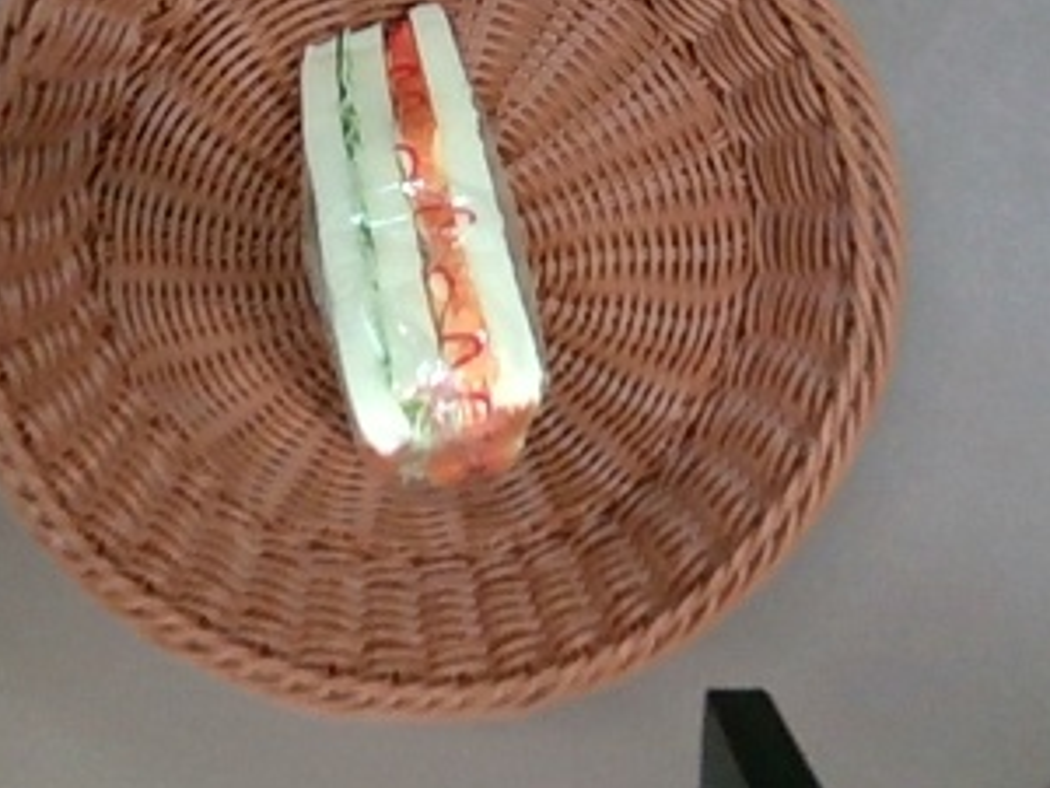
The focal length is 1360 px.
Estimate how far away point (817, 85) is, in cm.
40.1
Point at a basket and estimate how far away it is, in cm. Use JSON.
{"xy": [722, 141], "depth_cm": 44.1}
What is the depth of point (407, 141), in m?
0.386
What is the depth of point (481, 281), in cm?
35.7
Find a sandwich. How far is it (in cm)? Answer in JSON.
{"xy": [414, 246], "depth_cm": 36.4}
